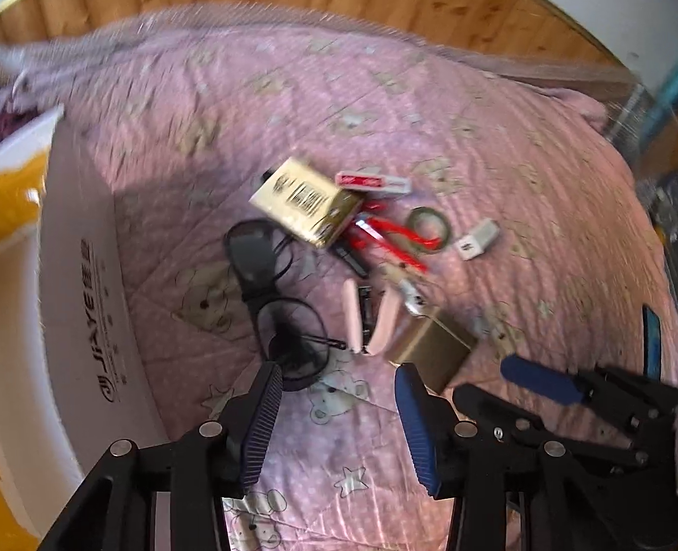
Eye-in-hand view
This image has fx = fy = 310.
Relative to the camera, the white open cardboard box at [79, 301] sits at a depth of 13 centimetres.
The depth of the pink quilted bed at [515, 159] is 40 centimetres.
Along the camera's viewing axis, the cream printed carton at [305, 202] is 25 centimetres out.
